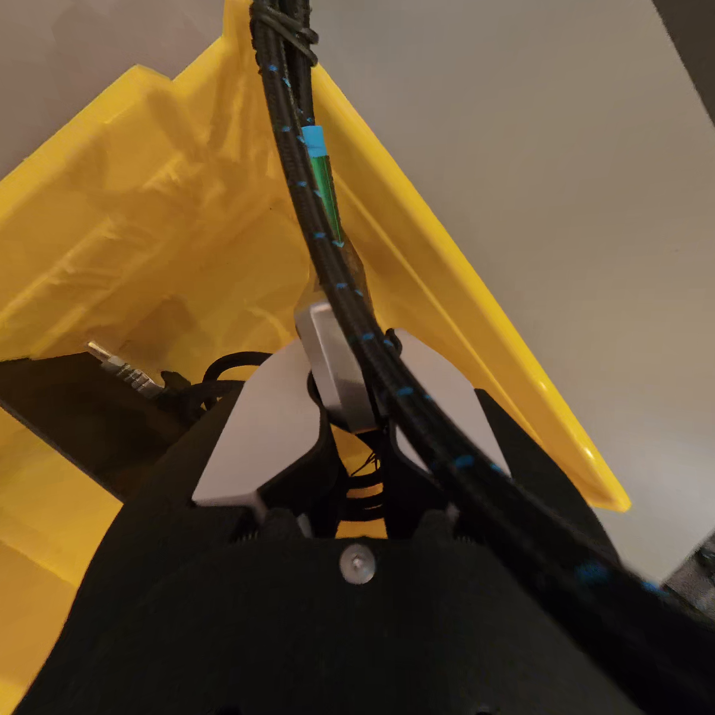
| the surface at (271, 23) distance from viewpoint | 7.4 cm |
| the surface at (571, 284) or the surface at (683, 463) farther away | the surface at (683, 463) |
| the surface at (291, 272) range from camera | 18.0 cm |
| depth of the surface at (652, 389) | 23.7 cm |
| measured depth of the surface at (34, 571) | 18.2 cm |
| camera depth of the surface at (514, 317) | 21.1 cm |
